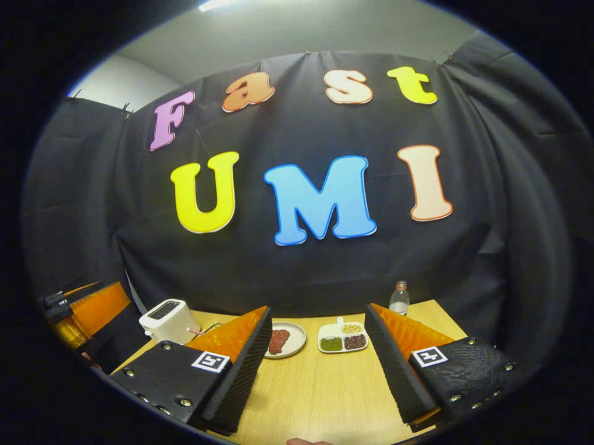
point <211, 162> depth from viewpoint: 670 millimeters.
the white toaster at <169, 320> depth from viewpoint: 477 millimeters.
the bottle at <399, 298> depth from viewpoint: 476 millimeters.
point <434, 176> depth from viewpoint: 555 millimeters.
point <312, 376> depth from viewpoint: 378 millimeters.
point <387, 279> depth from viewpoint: 621 millimeters.
